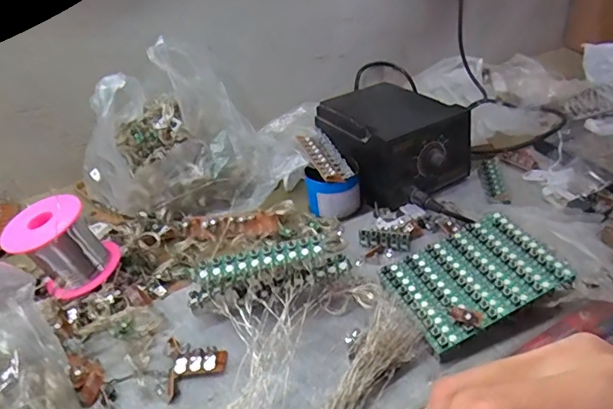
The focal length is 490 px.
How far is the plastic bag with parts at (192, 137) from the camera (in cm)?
49.8
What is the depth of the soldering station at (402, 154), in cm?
53.7
